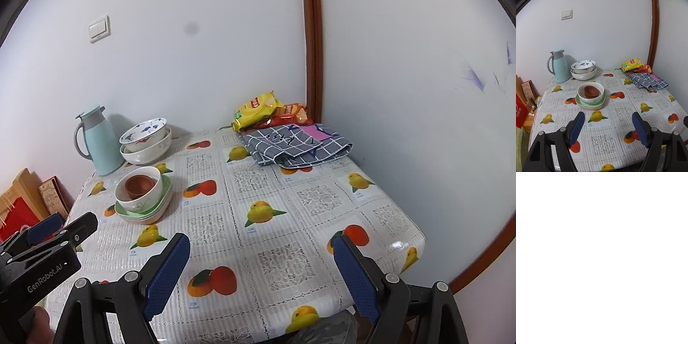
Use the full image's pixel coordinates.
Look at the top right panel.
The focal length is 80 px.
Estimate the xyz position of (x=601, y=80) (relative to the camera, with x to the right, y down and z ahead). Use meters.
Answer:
(-0.005, -0.036, 0.552)

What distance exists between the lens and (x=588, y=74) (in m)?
0.523

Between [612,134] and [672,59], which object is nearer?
[612,134]

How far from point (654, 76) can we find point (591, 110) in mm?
535

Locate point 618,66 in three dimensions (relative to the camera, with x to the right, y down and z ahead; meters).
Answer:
(0.155, -0.185, 0.755)

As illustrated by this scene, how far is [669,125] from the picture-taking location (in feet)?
0.814

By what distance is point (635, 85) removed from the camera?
1.705 ft

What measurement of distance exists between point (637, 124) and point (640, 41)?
2.652 ft

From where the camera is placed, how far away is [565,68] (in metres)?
0.544

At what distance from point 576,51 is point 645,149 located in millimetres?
749

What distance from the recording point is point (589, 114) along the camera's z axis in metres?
0.342

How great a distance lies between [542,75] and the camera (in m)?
0.629

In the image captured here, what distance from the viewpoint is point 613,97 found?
42.6cm

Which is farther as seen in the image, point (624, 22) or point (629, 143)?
point (624, 22)

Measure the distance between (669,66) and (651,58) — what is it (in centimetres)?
23.9

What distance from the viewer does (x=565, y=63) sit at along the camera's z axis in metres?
0.540

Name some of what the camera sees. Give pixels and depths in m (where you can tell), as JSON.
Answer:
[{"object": "larger white bowl", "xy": [583, 75], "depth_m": 0.512}, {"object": "blue-patterned bowl", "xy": [583, 64], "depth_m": 0.643}, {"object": "table", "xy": [656, 105], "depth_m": 0.365}, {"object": "pale blue jug", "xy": [558, 66], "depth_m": 0.497}, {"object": "folded checked cloth", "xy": [648, 81]}]

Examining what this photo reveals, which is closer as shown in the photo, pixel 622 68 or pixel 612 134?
pixel 612 134
